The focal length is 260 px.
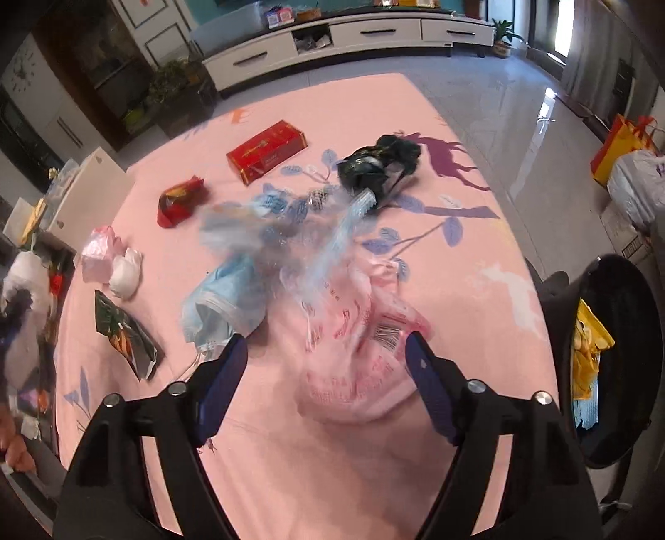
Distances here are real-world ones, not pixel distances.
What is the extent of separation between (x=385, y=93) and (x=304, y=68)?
151.6 centimetres

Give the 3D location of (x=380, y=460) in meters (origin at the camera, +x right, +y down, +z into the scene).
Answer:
(0.036, 0.135, 0.144)

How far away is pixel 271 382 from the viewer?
0.184m

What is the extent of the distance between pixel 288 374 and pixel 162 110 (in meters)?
1.921

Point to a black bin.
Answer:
(619,316)

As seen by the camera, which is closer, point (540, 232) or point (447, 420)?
point (447, 420)

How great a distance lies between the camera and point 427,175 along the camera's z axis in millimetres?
238

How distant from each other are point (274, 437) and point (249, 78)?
1909 millimetres

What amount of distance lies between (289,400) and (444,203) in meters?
0.218

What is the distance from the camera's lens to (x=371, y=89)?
0.335 meters

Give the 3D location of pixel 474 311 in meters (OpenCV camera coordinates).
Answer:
(0.112, 0.032, 0.175)

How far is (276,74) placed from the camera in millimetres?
1354

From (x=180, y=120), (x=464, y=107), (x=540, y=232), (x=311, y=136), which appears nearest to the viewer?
(x=311, y=136)

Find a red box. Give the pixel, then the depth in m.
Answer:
(265, 150), 0.274 m

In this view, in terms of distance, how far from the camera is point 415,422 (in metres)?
0.151

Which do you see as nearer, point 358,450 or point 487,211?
point 358,450

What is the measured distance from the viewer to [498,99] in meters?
0.909

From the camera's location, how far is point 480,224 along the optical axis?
20.3 cm

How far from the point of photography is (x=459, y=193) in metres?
0.221

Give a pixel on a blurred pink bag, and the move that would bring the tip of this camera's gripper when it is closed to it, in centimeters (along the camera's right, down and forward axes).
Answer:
(357, 366), offset (1.7, 2.4, 2.5)
